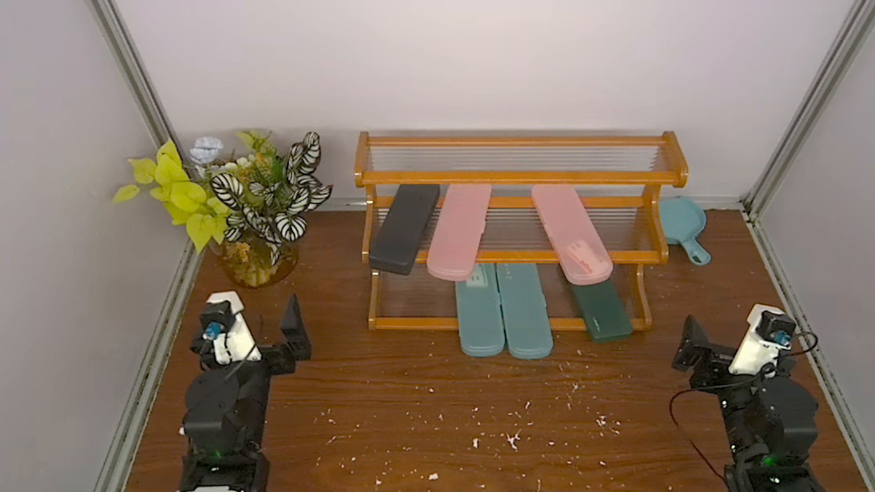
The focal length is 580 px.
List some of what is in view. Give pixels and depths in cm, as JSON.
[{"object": "dark green pencil case", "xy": [607, 318], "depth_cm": 100.6}, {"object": "potted plant in vase", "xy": [247, 206], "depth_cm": 87.9}, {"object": "orange wooden shelf rack", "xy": [567, 227], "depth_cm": 96.0}]
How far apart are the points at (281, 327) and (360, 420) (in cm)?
27.4
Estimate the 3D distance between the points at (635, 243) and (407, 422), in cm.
52.0
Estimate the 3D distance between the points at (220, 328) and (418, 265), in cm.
34.6
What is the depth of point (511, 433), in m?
0.916
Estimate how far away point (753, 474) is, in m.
0.660
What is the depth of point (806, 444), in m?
0.612
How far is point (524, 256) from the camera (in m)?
0.944
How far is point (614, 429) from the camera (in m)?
0.917
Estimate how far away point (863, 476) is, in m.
0.888
